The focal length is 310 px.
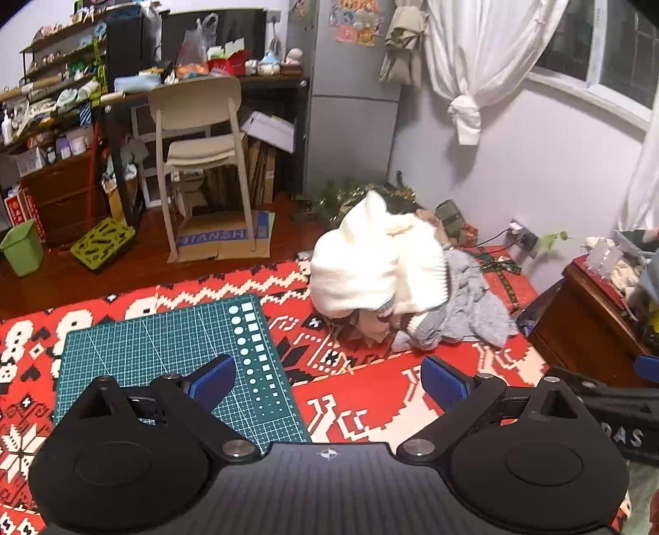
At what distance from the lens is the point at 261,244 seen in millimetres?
1349

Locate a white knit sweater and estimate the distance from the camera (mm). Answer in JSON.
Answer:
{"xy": [361, 271], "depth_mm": 305}

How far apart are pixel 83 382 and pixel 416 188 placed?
1.71 metres

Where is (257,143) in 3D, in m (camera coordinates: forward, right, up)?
(1.381, -0.364, 0.716)

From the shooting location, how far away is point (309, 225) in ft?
4.94

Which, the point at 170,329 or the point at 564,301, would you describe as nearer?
the point at 170,329

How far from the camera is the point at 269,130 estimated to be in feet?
4.38

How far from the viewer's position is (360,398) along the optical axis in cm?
31.1

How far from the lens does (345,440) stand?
0.898 ft

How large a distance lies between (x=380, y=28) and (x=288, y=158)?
2.876 ft

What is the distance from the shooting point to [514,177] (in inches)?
40.56

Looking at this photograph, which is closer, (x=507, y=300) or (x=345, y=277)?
(x=345, y=277)

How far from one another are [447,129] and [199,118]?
111.0 centimetres

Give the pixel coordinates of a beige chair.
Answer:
(202,136)

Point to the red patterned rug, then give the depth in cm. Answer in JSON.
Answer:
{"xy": [361, 395], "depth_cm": 31.3}

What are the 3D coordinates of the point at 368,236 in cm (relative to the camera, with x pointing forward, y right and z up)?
(32.9, 4.1, 5.5)

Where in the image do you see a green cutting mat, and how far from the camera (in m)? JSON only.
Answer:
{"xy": [165, 353], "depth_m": 0.326}

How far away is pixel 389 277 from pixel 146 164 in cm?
171.9

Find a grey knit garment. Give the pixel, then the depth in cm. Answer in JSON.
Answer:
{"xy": [470, 313], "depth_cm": 38.8}

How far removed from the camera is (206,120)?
910 mm

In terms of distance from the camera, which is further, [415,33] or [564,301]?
[415,33]

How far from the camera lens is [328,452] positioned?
0.197ft
